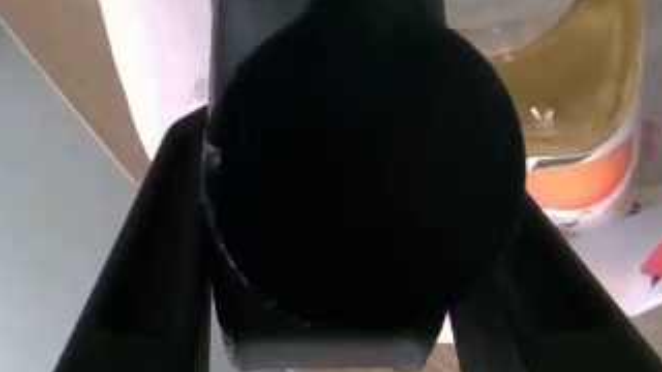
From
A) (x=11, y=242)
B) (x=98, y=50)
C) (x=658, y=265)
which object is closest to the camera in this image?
(x=658, y=265)

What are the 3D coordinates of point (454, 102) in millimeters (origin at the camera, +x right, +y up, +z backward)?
(13, 9, -72)

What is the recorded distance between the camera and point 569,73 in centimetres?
15.7

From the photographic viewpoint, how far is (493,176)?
73mm

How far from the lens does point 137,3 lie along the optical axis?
0.820 ft

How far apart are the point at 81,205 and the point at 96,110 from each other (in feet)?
3.368

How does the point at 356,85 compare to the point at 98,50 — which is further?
the point at 98,50

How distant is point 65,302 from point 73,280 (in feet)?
0.154

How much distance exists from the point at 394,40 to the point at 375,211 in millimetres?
18

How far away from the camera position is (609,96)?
6.37 inches

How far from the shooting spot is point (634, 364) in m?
0.080

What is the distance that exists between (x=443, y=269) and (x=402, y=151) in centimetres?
1.4

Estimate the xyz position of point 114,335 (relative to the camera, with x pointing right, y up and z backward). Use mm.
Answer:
(-25, -18, -77)

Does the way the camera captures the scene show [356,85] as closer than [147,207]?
Yes

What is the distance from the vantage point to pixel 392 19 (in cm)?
7.1

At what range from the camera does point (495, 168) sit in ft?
0.241

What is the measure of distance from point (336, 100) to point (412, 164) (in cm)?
1.0

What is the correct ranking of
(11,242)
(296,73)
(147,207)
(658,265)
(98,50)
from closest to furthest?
(296,73)
(147,207)
(658,265)
(98,50)
(11,242)

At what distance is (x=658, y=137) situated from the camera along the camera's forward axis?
0.909 feet

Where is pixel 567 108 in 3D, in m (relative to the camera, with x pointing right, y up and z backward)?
(0.054, 0.018, -0.162)

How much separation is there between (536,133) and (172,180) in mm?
97

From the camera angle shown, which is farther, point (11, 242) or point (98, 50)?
point (11, 242)

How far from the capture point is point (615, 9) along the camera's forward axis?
0.508 ft
